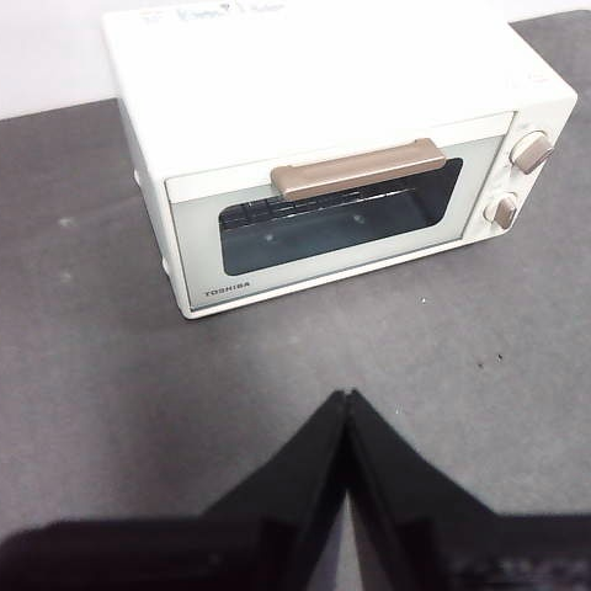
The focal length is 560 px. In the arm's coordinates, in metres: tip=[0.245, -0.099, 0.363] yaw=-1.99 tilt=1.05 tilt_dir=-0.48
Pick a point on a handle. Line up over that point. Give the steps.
Handle: pixel (345, 172)
Spot straight below the gripper: below the image
Gap right in the image ≈ 0.014 m
Gap up in the image ≈ 0.276 m
Image right, in the arm's axes = (cos(yaw), sin(yaw)) = (cos(-1.99), sin(-1.99)) = (-0.407, -0.913)
Image up, in the arm's axes = (-sin(yaw), cos(yaw)) = (0.913, -0.407)
Move = gap right × image right + gap up × image up = 0.014 × (-0.407, -0.913) + 0.276 × (0.913, -0.407) = (0.246, -0.125) m
Goal = tip + move = (0.245, -0.099) + (0.246, -0.125) = (0.491, -0.224) m
Length of the move = √(0.246² + (-0.125)²) = 0.276 m
Lined up to begin with (within 0.02 m)? 0.276 ≥ 0.02, so no
